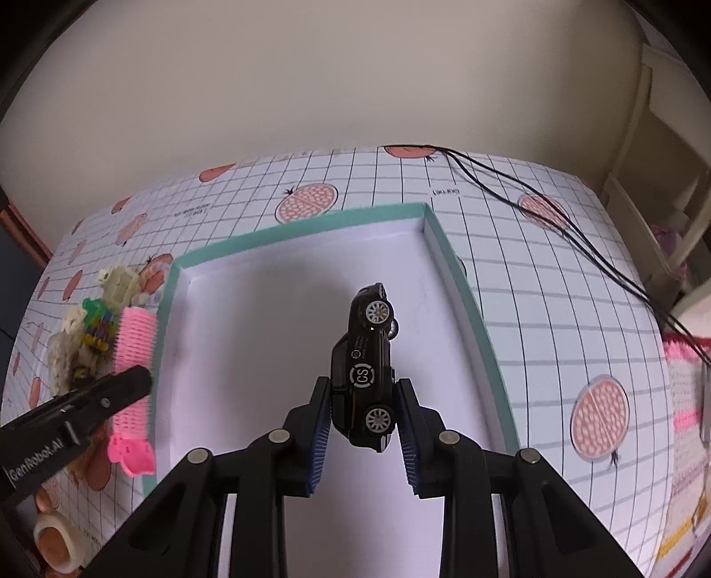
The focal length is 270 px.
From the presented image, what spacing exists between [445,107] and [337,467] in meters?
0.386

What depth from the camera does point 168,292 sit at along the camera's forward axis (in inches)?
7.58

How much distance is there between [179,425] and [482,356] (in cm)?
21.7

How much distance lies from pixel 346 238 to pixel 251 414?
0.154 metres

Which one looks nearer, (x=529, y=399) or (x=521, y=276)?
(x=529, y=399)

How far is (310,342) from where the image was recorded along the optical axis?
18.7cm

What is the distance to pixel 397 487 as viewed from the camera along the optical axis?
13.4cm

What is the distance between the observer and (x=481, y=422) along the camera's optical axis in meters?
0.145

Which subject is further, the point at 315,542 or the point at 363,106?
the point at 363,106

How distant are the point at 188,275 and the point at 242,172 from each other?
0.637 ft

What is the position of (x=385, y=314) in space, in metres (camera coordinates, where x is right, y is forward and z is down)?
(0.010, 0.109, 0.001)

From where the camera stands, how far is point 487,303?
0.186 m

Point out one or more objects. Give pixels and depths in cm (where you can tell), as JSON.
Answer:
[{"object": "black toy car", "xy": [365, 369], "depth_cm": 10.5}, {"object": "tape roll", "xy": [53, 542]}]

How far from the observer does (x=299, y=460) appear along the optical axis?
0.069m

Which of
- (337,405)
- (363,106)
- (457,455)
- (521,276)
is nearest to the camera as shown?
(457,455)

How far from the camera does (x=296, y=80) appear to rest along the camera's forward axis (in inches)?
10.02

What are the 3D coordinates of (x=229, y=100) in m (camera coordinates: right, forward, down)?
(-0.188, 0.274, -0.305)

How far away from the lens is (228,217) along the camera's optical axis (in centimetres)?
27.5
